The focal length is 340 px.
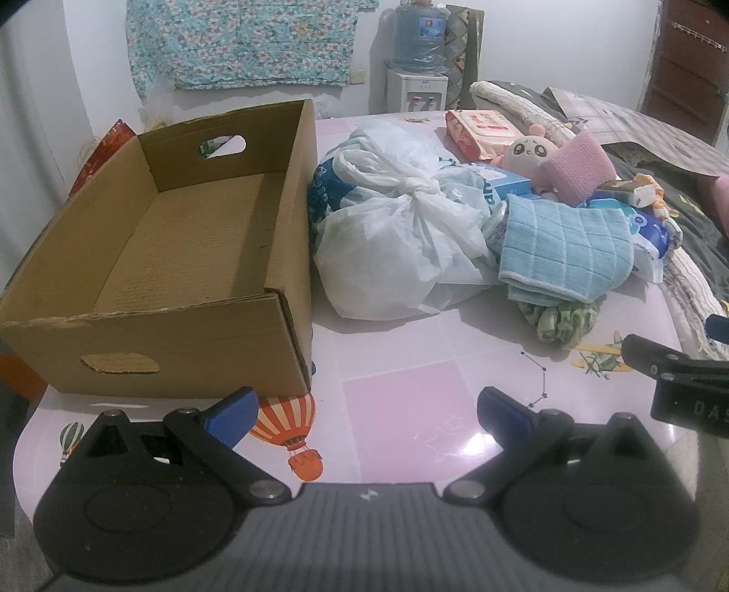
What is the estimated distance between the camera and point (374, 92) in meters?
1.67

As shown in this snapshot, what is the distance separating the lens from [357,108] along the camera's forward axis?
5.710 feet

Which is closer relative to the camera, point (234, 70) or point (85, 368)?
point (85, 368)

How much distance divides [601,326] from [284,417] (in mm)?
302

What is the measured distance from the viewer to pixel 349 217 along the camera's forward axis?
0.27m

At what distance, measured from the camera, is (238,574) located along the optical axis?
0.123ft

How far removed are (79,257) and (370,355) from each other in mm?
353

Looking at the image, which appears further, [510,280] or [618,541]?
[510,280]

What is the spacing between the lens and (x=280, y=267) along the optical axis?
0.594ft

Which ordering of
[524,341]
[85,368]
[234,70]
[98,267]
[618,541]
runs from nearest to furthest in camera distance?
1. [618,541]
2. [85,368]
3. [524,341]
4. [98,267]
5. [234,70]

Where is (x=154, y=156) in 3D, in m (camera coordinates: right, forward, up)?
(-0.333, 0.410, 0.245)

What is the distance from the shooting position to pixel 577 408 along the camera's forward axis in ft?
0.77

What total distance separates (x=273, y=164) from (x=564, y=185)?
1.341 feet

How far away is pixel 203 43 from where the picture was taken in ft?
4.01

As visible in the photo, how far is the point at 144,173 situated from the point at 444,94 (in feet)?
5.37

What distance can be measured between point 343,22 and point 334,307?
6.084ft

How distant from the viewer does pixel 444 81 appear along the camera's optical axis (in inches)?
57.21

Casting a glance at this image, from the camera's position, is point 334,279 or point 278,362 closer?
point 278,362

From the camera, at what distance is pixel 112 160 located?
33.9 cm

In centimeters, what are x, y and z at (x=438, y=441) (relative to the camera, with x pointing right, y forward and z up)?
(5.0, 23.0, -9.0)

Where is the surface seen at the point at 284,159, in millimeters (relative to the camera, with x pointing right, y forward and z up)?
(-125, 454, 228)

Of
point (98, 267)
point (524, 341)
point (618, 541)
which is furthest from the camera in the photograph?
point (98, 267)

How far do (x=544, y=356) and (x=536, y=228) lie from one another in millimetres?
113
